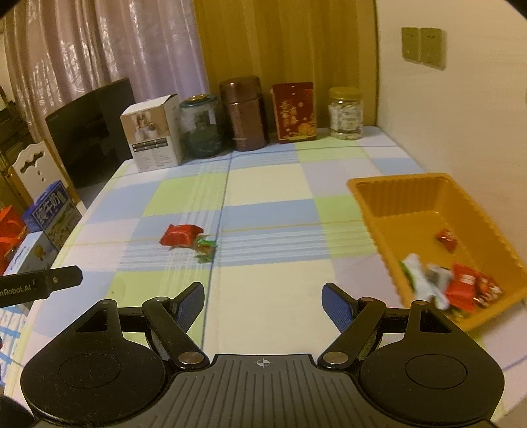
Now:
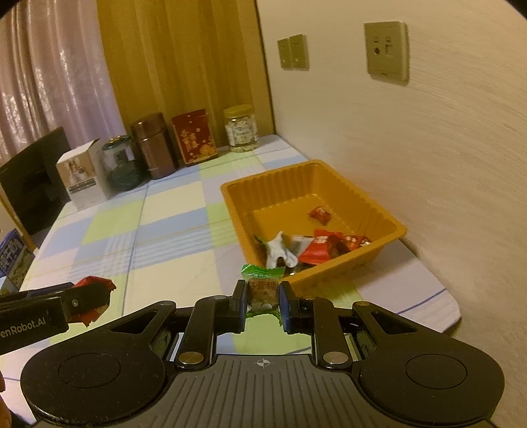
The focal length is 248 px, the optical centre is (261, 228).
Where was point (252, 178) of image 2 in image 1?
[382, 179]
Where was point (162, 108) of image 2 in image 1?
[258, 73]
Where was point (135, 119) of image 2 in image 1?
[223, 78]
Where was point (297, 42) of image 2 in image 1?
[432, 36]
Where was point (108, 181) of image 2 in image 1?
[181, 143]
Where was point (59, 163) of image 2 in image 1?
[125, 115]
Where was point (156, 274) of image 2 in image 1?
[253, 280]
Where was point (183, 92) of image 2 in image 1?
[284, 58]
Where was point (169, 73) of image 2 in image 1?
[270, 35]
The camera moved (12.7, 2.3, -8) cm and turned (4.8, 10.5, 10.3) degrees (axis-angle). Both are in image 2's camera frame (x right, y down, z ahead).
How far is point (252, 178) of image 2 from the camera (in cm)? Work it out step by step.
Same point in image 1: (382, 179)
Lens distortion: too large to triangulate
Depth by eye: about 46.5 cm
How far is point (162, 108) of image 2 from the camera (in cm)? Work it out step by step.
Same point in image 1: (258, 73)
Lens distortion: too large to triangulate
Depth by eye: about 68.2 cm
